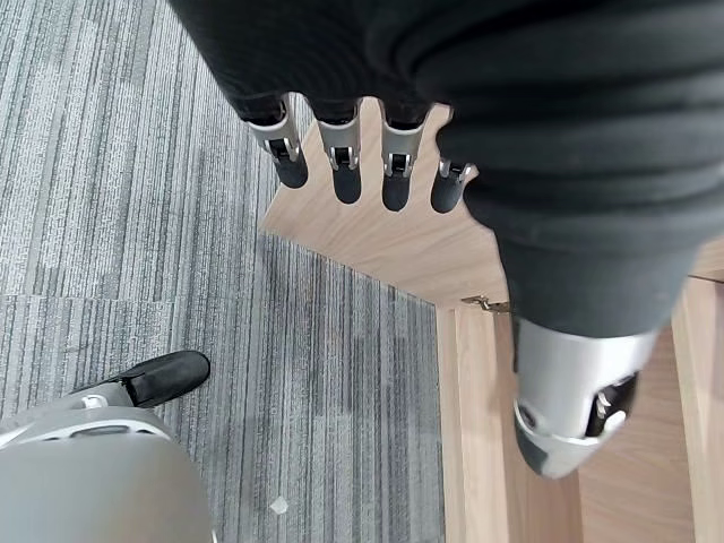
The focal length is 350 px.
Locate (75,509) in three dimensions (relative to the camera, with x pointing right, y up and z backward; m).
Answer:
(-0.122, -0.091, -0.145)

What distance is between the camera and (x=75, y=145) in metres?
0.538

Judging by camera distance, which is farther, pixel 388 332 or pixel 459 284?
pixel 388 332

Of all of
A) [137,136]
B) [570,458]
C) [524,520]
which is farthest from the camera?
[524,520]

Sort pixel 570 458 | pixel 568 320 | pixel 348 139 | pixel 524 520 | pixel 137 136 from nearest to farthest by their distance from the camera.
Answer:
pixel 568 320, pixel 570 458, pixel 348 139, pixel 137 136, pixel 524 520

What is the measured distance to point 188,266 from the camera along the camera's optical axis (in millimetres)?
582

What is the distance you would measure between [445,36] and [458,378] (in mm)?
728

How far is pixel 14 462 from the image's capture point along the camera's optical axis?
0.159 meters

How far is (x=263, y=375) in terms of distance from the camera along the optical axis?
0.613 metres

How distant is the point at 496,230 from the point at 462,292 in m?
0.599

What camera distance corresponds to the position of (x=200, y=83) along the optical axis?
0.638 metres

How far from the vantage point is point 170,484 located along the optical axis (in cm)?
19.4

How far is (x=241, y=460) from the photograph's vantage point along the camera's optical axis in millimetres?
578

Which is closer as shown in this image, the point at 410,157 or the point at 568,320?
the point at 568,320

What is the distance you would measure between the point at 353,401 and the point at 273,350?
18.6cm

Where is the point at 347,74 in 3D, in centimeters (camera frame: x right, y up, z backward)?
(-0.4, 4.3, -7.1)

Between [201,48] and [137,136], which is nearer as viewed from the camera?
[201,48]

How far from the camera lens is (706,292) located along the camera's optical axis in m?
0.447

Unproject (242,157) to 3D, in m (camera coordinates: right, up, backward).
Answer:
(-0.233, 0.243, -0.652)

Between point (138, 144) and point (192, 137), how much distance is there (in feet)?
0.275

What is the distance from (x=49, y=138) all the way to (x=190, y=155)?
7.45 inches

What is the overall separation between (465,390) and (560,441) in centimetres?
68.9

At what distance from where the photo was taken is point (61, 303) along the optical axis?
0.501 m
